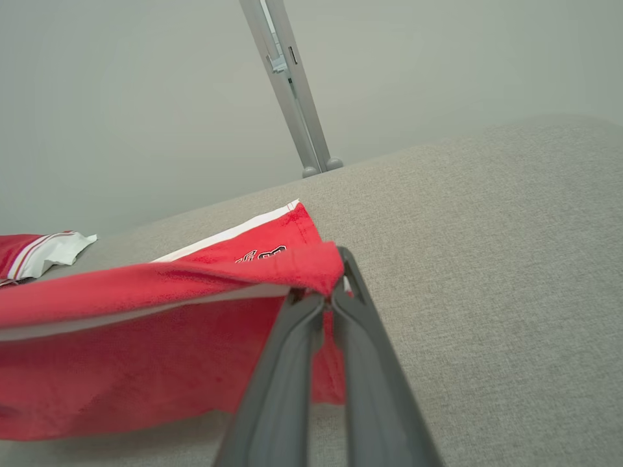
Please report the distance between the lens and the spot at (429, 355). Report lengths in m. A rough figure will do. 0.21m
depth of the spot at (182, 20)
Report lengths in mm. 584mm
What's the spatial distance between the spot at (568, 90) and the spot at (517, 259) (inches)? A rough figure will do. 25in
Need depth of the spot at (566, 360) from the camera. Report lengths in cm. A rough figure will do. 18cm
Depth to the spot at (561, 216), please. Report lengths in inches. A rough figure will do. 10in
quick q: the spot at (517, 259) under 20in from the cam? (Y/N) Y
